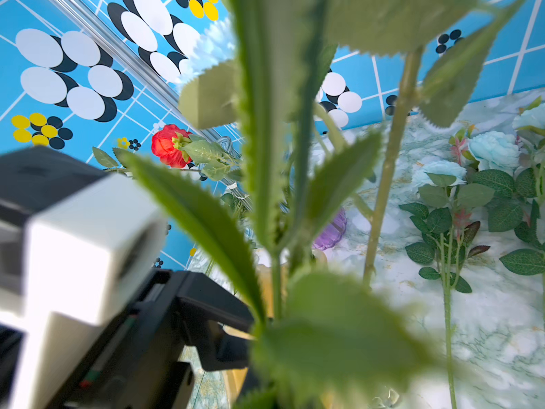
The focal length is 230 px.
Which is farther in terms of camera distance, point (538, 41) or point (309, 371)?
point (538, 41)

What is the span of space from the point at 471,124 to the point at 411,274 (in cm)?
27.5

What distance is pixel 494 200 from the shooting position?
310mm

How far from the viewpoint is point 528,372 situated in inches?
9.68

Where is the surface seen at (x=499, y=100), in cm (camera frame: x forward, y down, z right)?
(39.7, -16.9, 39.6)

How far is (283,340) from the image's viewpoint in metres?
0.074

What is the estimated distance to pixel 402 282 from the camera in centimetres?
35.2

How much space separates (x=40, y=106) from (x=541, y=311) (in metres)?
0.966

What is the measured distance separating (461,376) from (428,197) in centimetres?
21.3

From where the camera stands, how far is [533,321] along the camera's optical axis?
0.852 ft

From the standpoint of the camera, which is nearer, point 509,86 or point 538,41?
point 538,41

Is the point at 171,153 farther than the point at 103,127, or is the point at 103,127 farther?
the point at 103,127

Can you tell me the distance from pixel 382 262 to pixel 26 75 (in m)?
0.853

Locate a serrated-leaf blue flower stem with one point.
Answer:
(275,283)

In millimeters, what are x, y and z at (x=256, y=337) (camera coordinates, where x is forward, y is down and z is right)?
(80, 43, -6)

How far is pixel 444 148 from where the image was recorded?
41.5 cm

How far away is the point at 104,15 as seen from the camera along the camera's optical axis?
0.560 m

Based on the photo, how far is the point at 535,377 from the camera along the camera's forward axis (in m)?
0.242
